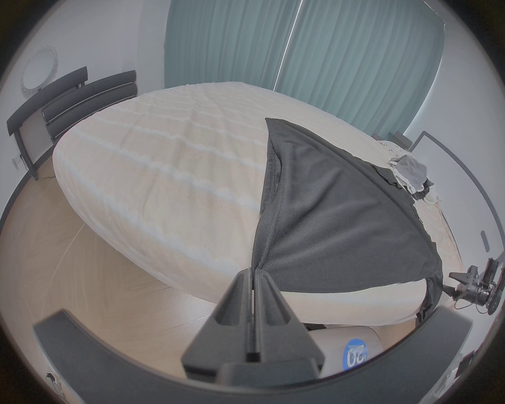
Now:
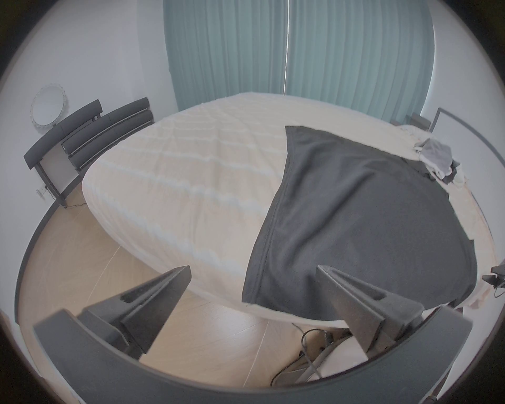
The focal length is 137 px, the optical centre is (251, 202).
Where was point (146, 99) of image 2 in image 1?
[134, 72]
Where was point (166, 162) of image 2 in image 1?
[133, 137]
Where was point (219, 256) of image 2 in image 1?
[163, 232]
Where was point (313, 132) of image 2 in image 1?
[288, 128]
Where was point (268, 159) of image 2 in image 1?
[234, 145]
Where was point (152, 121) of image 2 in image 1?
[134, 96]
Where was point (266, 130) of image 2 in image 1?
[242, 119]
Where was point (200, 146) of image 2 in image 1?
[171, 125]
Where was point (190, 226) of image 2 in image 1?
[141, 199]
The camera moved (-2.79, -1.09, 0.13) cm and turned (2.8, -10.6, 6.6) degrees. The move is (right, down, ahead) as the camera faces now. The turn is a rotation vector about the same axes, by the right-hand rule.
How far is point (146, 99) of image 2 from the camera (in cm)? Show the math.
Same point in image 1: (134, 72)
Lens distortion: too large to triangulate
Depth ≈ 121.0 cm
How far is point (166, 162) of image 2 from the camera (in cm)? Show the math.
Same point in image 1: (133, 137)
Lens distortion: too large to triangulate
Depth ≈ 23.6 cm
